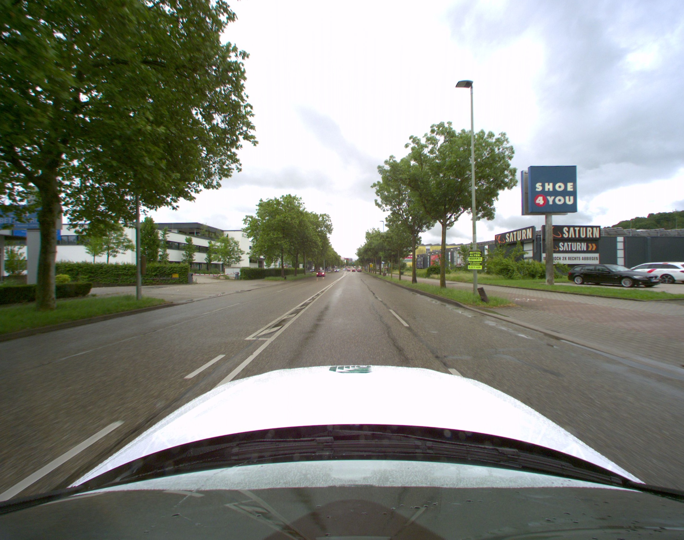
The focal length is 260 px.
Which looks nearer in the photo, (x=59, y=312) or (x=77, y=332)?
(x=77, y=332)

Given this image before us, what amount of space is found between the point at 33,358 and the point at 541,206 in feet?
74.5

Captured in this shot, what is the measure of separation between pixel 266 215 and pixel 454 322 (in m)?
31.4

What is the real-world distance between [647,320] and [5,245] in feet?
120

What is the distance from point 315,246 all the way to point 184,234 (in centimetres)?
3297

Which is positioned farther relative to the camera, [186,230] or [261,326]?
[186,230]

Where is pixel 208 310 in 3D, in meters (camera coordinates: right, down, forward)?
(-5.46, 1.65, 10.14)

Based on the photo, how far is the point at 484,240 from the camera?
47.6 meters

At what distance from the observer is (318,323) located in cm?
711

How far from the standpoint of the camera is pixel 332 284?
24089mm

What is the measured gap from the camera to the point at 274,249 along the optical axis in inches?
1359

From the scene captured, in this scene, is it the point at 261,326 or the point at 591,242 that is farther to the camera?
the point at 591,242

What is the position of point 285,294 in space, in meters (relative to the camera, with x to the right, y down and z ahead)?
(-3.81, 1.60, 16.04)

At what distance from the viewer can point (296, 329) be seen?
21.7 ft

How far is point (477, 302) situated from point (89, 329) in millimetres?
13399

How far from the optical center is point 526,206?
56.5 ft

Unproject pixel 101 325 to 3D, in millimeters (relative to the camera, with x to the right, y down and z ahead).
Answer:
(-7514, 1737, 7853)

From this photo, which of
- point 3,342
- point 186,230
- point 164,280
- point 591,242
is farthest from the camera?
point 186,230

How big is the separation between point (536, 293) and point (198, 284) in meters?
27.3

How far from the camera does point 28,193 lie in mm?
11557

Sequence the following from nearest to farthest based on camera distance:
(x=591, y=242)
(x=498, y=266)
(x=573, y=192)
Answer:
(x=573, y=192), (x=498, y=266), (x=591, y=242)

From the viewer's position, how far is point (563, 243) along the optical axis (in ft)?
100.0

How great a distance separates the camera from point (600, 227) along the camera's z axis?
3078 cm
